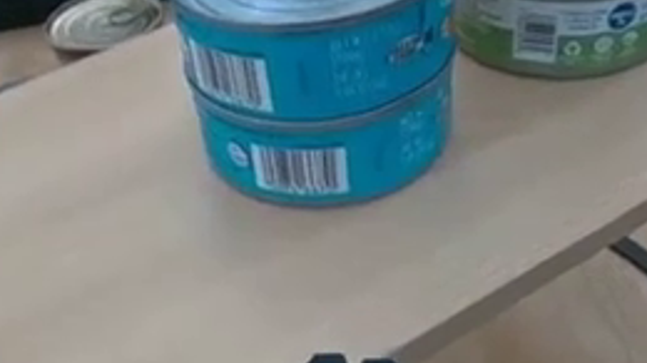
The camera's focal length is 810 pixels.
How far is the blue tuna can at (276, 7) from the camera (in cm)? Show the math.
Physical size: about 7.6 cm
Opposite edges: (175, 7), (451, 7)
Size in pixels = 451 - 175 = 276 px
Distance from the camera = focal length * physical size / size in pixels = 810 * 7.6 / 276 = 22.3 cm
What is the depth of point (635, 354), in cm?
36.9
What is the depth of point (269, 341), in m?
0.214
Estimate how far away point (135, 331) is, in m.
0.223
